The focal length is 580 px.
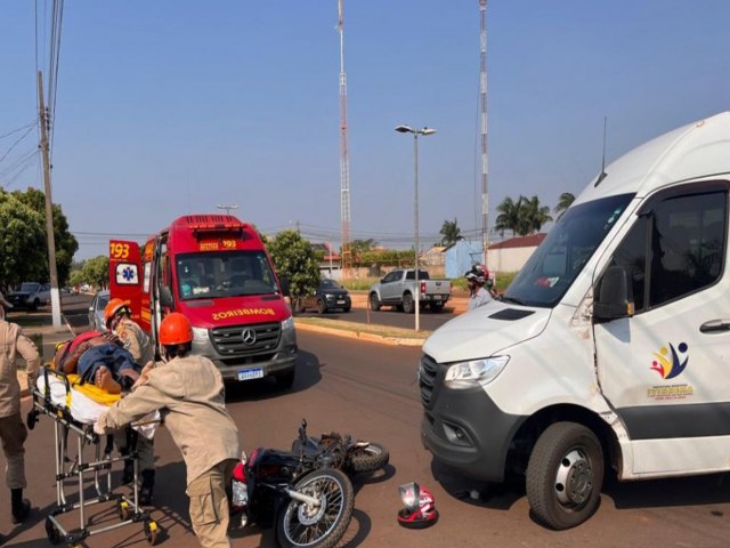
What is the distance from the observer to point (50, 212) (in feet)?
75.0

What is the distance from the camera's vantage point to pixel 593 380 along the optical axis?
167 inches

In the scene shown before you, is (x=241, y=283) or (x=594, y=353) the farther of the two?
(x=241, y=283)

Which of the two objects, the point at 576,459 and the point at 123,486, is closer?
the point at 576,459

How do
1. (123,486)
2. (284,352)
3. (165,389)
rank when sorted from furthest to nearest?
1. (284,352)
2. (123,486)
3. (165,389)

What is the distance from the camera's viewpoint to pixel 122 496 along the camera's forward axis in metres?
4.81

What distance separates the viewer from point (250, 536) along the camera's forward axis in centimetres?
446

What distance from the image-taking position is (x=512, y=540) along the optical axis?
163 inches

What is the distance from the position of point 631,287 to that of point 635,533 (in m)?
1.77

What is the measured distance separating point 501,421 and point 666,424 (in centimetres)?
124

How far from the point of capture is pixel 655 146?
4.82 m

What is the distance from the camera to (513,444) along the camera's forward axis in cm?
447

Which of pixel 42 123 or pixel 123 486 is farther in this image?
pixel 42 123

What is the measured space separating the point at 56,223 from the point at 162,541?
3652 centimetres

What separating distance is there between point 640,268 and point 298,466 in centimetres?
297

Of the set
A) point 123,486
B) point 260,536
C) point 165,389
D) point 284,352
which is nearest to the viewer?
point 165,389

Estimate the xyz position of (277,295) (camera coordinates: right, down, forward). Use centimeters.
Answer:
(-147, 36, 980)

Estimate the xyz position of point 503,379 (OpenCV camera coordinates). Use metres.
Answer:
(0.99, 0.76, 4.16)

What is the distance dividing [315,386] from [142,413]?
6429 mm

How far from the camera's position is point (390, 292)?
28.5 meters

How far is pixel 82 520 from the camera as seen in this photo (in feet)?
13.6

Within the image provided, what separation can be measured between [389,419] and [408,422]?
30cm

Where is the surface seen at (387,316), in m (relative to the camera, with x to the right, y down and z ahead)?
(0.97, 1.87, 25.36)
